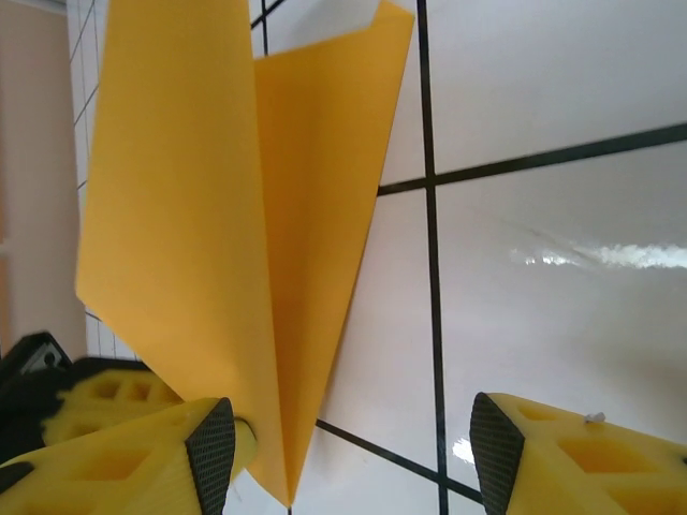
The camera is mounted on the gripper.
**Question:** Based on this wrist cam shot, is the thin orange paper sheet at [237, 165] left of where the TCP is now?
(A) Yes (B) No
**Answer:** A

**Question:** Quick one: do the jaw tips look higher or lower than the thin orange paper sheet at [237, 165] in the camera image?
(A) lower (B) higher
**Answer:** A

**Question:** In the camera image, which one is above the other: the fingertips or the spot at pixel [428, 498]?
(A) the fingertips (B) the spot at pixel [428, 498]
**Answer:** A

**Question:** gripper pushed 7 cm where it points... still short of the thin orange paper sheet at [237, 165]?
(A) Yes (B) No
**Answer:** B

